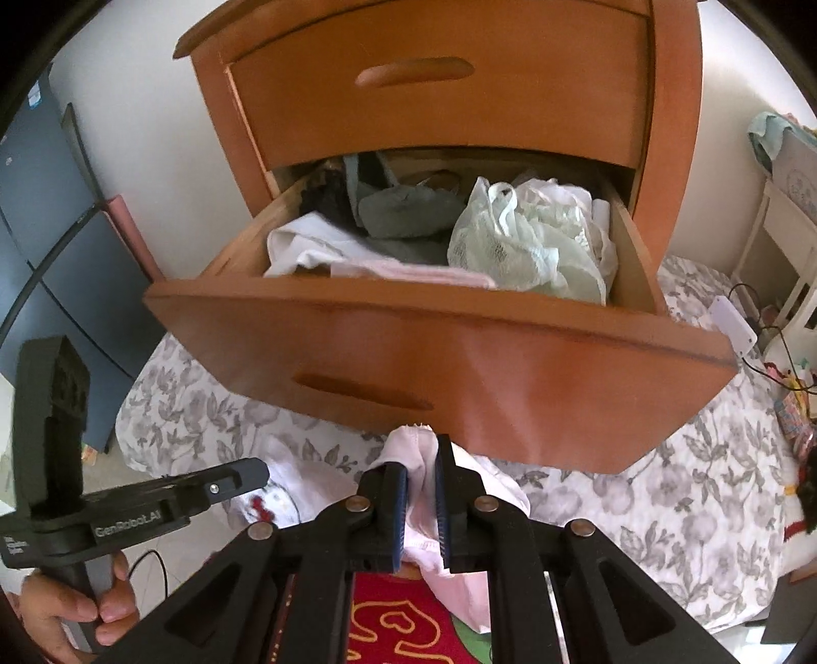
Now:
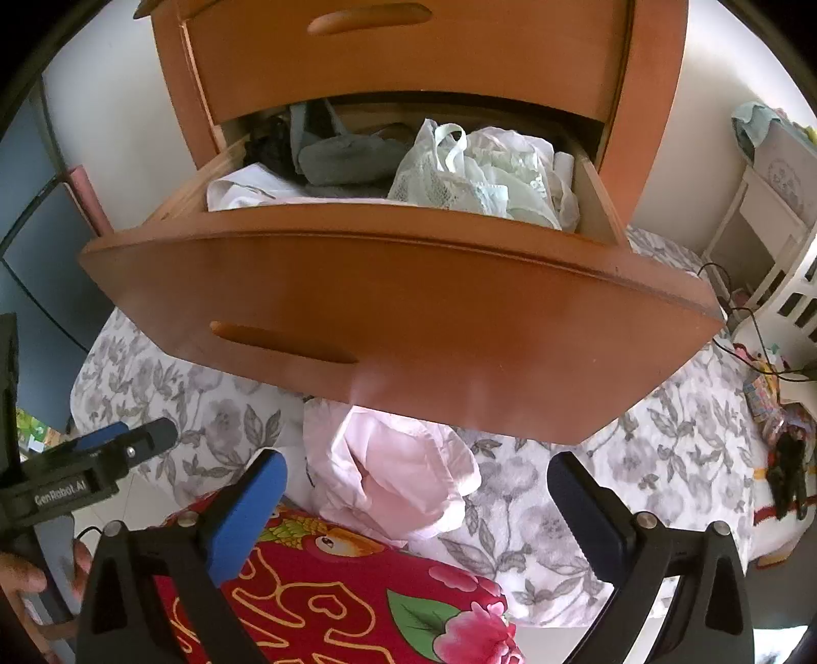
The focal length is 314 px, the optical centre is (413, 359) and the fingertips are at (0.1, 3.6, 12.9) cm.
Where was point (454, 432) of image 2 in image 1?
[502, 466]
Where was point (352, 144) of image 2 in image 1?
[407, 197]
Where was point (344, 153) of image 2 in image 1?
[401, 207]
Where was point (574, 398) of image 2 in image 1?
[616, 436]
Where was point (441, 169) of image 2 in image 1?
[499, 232]
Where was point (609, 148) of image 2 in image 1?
[641, 192]
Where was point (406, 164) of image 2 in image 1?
[462, 221]
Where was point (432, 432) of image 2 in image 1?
[481, 466]
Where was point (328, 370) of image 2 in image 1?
[398, 414]
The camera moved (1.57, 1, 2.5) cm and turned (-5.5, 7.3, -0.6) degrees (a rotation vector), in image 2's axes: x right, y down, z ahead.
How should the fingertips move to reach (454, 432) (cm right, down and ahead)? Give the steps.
In image 1: (502, 466)
Lens distortion: small
Without the rotation = (502, 466) rotated by (5.5, -7.3, 0.6) degrees = (457, 432)
Disparity in x = 457 - 454 = 3 px, too small to triangulate
Estimated depth ≈ 32.1 cm
Right of the camera ≈ 4.3 cm
Down from the camera ≈ 7.6 cm
Offset = (right, down, depth) - fingertips = (4.3, 7.6, 32.1) - (0.1, 3.6, 12.9) = (4.2, 4.0, 19.2) cm
Is that point where the fingertips would close? no
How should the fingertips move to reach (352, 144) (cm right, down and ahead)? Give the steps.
In image 1: (407, 197)
Lens distortion: too large to triangulate
Estimated depth ≈ 21.9 cm
Right of the camera ≈ -5.2 cm
Down from the camera ≈ -18.4 cm
Offset = (right, down, depth) - fingertips = (-5.2, -18.4, 21.9) - (0.1, 3.6, 12.9) = (-5.3, -22.0, 9.0) cm
Is that point where the fingertips would close? no
